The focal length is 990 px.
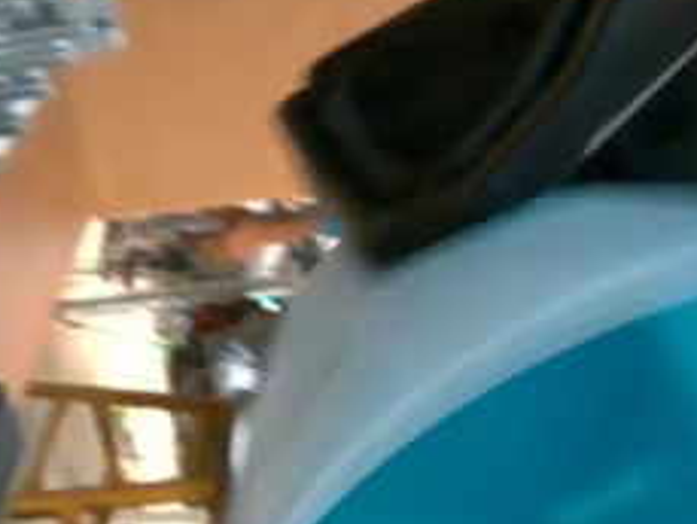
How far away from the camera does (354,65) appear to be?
0.529 feet

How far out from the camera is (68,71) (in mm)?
914

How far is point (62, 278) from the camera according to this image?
2.792 feet

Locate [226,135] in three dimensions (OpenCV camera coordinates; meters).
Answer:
(-0.121, -0.123, 0.959)

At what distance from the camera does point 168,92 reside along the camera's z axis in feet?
3.06

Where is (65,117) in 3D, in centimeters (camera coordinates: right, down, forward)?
(-26.7, -13.7, 90.5)

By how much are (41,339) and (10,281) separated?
0.07 metres

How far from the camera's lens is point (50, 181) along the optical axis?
83.9 centimetres

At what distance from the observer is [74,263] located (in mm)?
883

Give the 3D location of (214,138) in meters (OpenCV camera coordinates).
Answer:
(-0.133, -0.120, 0.959)

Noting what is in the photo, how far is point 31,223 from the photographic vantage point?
2.581 feet

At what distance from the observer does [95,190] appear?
97.0cm

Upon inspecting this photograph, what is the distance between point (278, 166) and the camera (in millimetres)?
977
